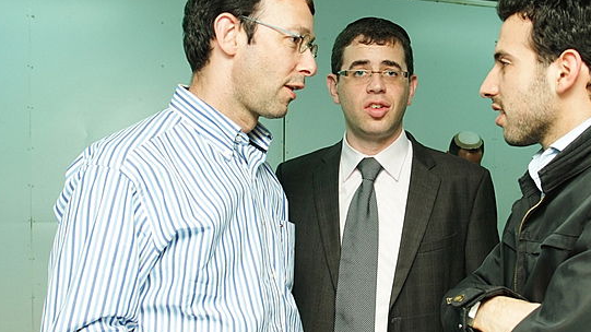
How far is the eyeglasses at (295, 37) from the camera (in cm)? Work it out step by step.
Edges: (242, 19), (318, 45)
Physical size ≈ 12.5 cm
Apparent size = √((318 − 242)² + (45 − 19)²) = 80 px
Focal length ≈ 700 px
Depth = focal length × physical size / apparent size = 700 × 12.5 / 80 = 109.4 cm
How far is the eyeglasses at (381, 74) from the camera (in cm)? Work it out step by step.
Edges: (338, 71), (408, 76)
Physical size ≈ 14.7 cm
Apparent size = √((408 − 338)² + (76 − 71)²) = 70 px
Depth = focal length × physical size / apparent size = 700 × 14.7 / 70 = 147.0 cm
